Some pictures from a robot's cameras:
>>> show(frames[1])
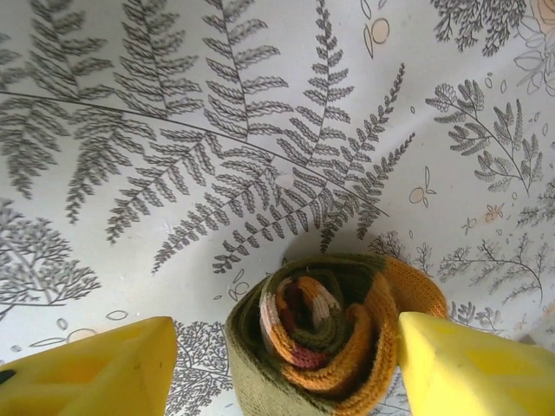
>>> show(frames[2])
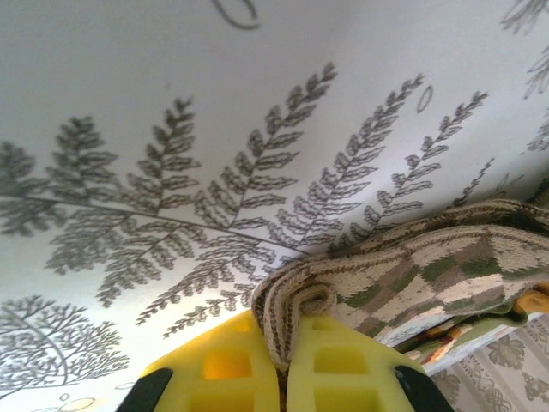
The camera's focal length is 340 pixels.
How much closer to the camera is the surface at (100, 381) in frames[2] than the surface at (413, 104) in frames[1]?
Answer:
3.6 cm
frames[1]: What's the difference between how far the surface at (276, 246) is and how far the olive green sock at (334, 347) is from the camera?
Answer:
approx. 3.3 cm
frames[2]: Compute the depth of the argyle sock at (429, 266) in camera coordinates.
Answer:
approx. 9.7 cm
